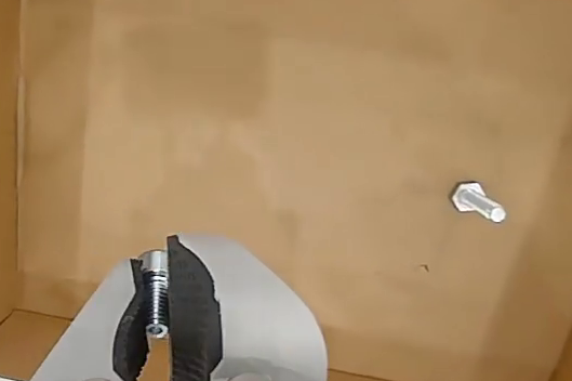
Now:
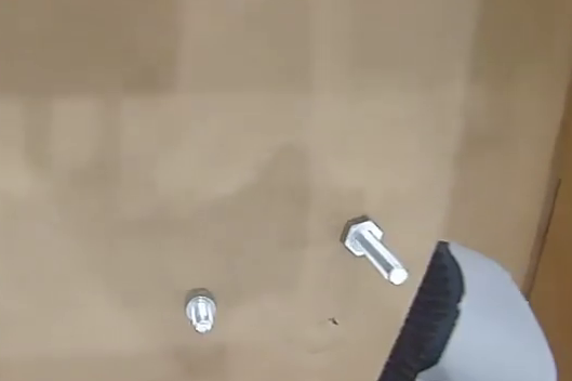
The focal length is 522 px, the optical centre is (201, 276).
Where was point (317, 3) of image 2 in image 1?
[472, 3]
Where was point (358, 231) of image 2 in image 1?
[466, 190]
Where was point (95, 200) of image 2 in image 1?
[265, 123]
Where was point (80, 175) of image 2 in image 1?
[260, 100]
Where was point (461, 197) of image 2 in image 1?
[556, 183]
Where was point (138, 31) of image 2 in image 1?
out of view
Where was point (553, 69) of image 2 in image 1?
out of view
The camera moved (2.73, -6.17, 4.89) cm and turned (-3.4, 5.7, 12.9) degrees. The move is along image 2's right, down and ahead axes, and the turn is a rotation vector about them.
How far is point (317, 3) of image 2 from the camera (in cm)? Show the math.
In image 1: (472, 3)
Lens distortion: too large to triangulate
Depth ~ 16.9 cm
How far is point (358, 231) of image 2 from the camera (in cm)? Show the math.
In image 1: (466, 190)
Lens distortion: too large to triangulate
Depth ~ 20.0 cm
